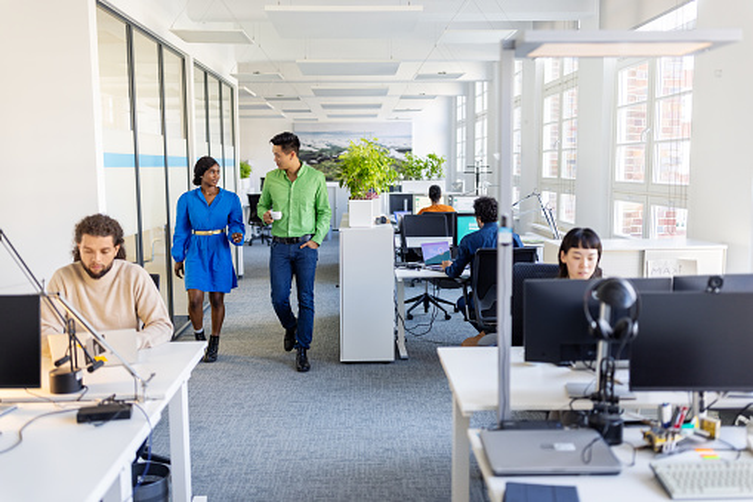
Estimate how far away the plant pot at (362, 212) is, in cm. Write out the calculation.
Endpoints: (348, 212), (380, 212)
Physical size ≈ 25.0 cm
Apparent size = 380 - 348 = 32 px
Focal length ≈ 690 px
Depth = focal length * physical size / apparent size = 690 * 25.0 / 32 = 539.1 cm
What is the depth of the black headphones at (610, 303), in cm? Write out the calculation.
Endpoints: (611, 277), (611, 341)
Physical size ≈ 18.4 cm
Apparent size = 341 - 277 = 64 px
Depth = focal length * physical size / apparent size = 690 * 18.4 / 64 = 198.4 cm
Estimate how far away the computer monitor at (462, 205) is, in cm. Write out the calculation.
Endpoints: (451, 196), (478, 197)
Physical size ≈ 36.8 cm
Apparent size = sqrt((478 - 451)^2 + (197 - 196)^2) = 27 px
Depth = focal length * physical size / apparent size = 690 * 36.8 / 27 = 940.4 cm
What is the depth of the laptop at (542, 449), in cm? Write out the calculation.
Endpoints: (484, 453), (614, 452)
Physical size ≈ 36.1 cm
Apparent size = sqrt((614 - 484)^2 + (453 - 452)^2) = 130 px
Depth = focal length * physical size / apparent size = 690 * 36.1 / 130 = 191.6 cm
